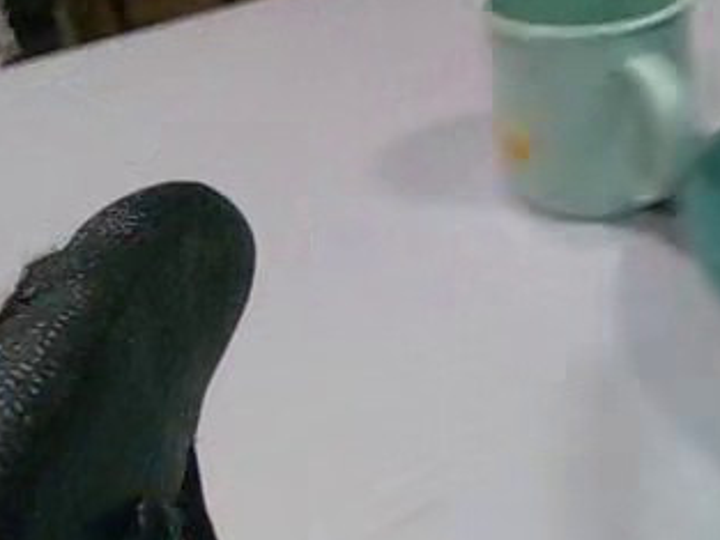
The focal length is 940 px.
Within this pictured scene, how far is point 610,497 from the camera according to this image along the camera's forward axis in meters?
0.237

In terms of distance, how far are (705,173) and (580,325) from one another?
6.3 centimetres

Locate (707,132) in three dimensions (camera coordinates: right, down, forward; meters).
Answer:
(0.151, -0.059, 0.392)

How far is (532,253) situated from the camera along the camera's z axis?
331 mm

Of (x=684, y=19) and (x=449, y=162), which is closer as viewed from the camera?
(x=684, y=19)

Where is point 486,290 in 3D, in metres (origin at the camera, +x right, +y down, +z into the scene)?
(0.043, 0.007, 0.318)

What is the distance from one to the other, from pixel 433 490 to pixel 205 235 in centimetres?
17.3

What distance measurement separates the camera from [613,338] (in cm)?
28.4

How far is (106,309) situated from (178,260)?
1.3 centimetres

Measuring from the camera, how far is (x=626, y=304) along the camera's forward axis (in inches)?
11.66

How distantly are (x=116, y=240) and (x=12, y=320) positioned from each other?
13mm

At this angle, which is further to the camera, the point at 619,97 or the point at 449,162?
the point at 449,162

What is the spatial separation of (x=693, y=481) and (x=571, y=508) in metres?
0.032

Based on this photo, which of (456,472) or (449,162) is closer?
(456,472)

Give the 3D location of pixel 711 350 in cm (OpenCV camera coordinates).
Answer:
(10.3, 2.4, 27.0)

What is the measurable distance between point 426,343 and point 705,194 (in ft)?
0.326

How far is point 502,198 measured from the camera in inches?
14.40

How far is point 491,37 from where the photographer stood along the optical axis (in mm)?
321

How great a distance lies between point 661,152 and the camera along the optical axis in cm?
29.5

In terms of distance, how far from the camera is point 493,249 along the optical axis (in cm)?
33.9

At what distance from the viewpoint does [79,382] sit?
2.73 inches
